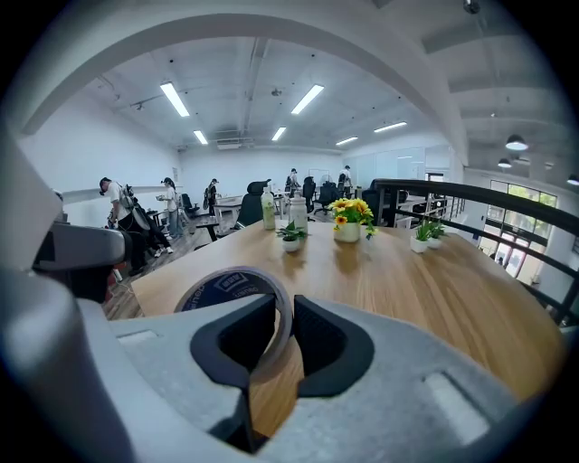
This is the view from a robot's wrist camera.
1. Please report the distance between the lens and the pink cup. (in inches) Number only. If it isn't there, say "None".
None
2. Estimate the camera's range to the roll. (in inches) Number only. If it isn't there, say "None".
4.7
